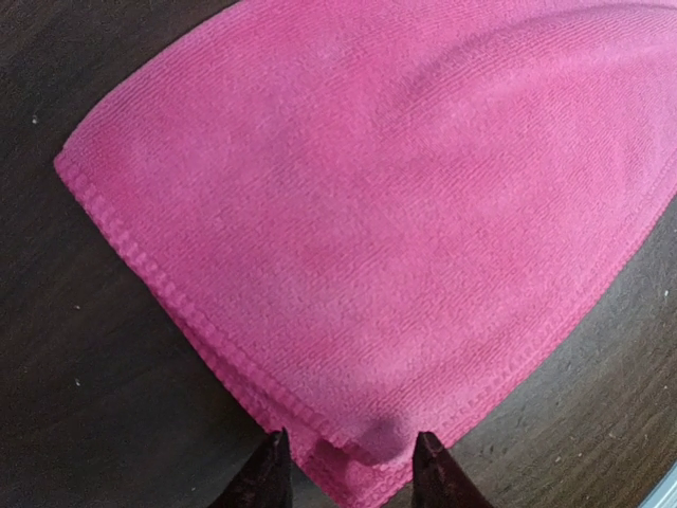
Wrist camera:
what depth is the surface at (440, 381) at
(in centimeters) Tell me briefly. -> Looks like 10.3cm.
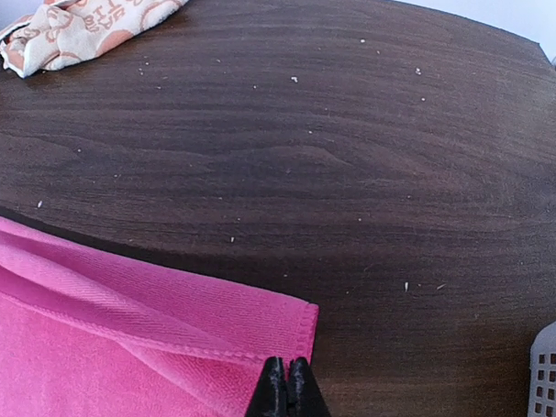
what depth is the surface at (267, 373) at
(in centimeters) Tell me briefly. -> Looks like 7.9cm.
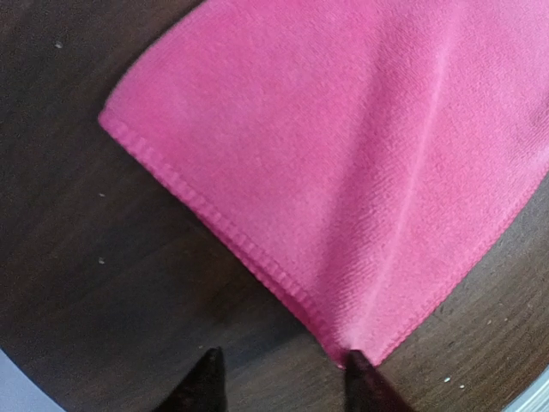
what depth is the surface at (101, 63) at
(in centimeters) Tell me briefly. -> Looks like 8.0cm.
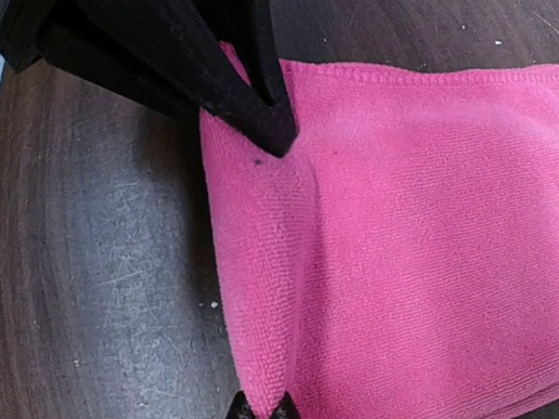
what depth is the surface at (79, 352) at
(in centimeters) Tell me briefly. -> Looks like 12.7cm.
